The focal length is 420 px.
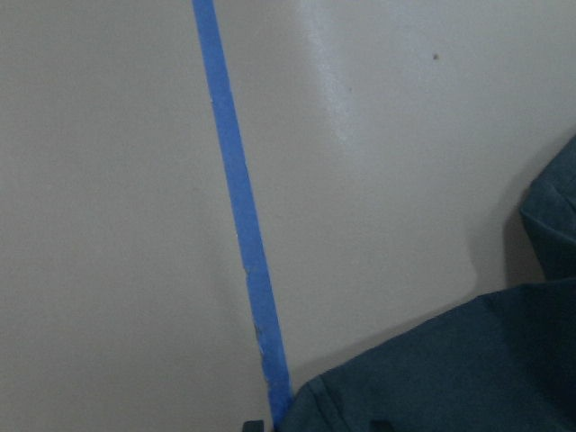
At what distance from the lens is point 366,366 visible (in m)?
0.173

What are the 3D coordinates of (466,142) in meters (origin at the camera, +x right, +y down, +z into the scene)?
(0.093, -0.040, 0.219)

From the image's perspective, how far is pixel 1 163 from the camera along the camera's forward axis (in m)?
0.165

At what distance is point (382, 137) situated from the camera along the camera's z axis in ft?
0.681

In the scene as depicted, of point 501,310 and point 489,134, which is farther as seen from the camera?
point 489,134

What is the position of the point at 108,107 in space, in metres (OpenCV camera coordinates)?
(-0.078, -0.048, 0.181)

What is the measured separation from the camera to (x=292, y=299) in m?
0.176

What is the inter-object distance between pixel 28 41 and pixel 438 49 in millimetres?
203

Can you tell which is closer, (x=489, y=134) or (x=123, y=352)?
(x=123, y=352)

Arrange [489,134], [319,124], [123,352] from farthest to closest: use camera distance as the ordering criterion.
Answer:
[489,134]
[319,124]
[123,352]

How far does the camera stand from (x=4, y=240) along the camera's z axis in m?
0.158

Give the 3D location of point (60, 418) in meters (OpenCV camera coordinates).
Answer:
(-0.080, 0.071, 0.147)

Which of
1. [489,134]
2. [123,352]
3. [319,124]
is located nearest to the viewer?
[123,352]

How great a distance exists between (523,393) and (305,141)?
0.148 meters

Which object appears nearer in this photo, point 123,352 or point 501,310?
point 123,352

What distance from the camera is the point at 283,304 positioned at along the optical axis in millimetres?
175

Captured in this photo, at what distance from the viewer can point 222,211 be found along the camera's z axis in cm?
18.0

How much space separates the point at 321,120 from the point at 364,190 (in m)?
0.040

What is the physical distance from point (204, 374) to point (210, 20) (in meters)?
0.162

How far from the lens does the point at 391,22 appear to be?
22.9 centimetres

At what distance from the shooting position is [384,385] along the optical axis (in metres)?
0.172

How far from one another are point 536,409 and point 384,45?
0.621 ft

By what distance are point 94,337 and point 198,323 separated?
38 millimetres
